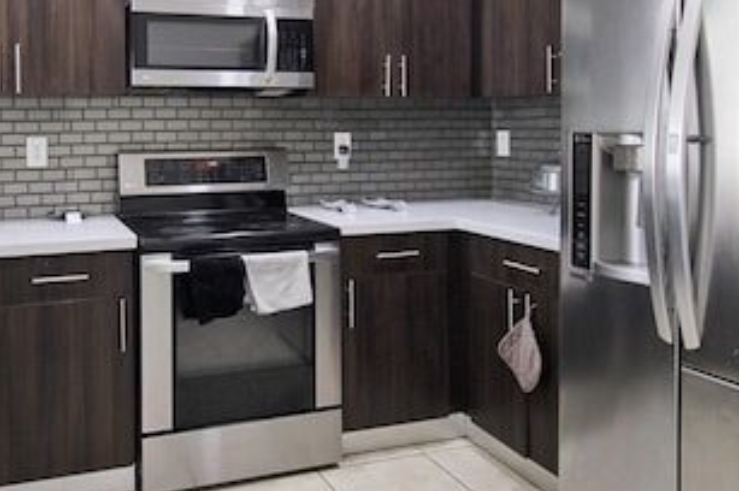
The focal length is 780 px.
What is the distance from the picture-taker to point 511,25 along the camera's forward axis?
3251mm

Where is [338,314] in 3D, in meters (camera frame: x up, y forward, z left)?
(-0.26, 3.01, 0.13)

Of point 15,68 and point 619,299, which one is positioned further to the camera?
point 15,68

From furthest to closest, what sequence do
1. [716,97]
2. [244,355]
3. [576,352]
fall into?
[244,355] → [576,352] → [716,97]

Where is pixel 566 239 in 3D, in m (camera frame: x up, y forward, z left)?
(0.02, 2.28, -0.54)

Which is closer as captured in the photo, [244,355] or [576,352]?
[576,352]

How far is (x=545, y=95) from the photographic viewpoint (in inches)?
132

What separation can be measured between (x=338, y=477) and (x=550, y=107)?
6.02ft

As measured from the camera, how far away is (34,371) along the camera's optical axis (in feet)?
8.24

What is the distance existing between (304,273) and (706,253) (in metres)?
1.41

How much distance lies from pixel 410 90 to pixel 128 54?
3.98 ft

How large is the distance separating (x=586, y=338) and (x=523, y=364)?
0.57 meters

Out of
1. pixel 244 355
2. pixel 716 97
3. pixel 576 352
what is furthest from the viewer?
pixel 244 355

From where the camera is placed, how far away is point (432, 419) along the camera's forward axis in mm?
3297

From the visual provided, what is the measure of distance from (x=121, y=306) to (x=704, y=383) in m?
1.77

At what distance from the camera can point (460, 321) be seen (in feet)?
10.7

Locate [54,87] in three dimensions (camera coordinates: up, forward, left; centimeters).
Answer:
(58, 268, 115)

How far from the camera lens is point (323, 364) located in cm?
302

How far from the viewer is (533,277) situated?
111 inches

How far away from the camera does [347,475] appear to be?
9.83ft

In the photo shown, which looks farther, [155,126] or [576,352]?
[155,126]

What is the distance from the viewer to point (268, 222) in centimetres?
308

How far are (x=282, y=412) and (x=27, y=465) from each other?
0.93 metres
